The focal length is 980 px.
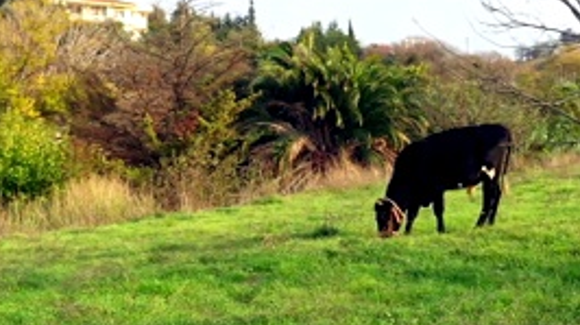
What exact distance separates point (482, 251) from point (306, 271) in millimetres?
1647

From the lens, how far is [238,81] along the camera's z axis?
2093 centimetres

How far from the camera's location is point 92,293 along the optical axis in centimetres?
781

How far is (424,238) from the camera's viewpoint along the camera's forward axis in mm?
9828

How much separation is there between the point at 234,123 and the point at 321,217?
7856mm

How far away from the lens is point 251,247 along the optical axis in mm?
9865

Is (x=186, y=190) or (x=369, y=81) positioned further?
(x=369, y=81)

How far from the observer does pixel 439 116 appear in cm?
2138

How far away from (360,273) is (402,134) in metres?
12.8

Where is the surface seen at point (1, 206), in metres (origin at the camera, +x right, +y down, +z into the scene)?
(-4.94, 0.74, 17.16)

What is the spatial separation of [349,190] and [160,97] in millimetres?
4948

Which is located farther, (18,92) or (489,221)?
(18,92)

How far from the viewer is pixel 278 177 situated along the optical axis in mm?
19010

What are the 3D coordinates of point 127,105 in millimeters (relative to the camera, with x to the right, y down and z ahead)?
(-3250, -1146, 19864)

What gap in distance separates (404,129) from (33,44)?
54.3 ft

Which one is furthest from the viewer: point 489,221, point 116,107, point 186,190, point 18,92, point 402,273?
point 18,92

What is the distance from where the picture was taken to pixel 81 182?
17.8m

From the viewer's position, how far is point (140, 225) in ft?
44.6

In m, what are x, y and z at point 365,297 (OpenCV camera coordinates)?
(0.56, 1.00, 7.31)

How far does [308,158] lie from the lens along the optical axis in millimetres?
20088

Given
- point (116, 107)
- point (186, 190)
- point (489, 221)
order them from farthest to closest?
point (116, 107) → point (186, 190) → point (489, 221)

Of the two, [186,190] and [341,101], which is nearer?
[186,190]

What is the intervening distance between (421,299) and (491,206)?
402 cm
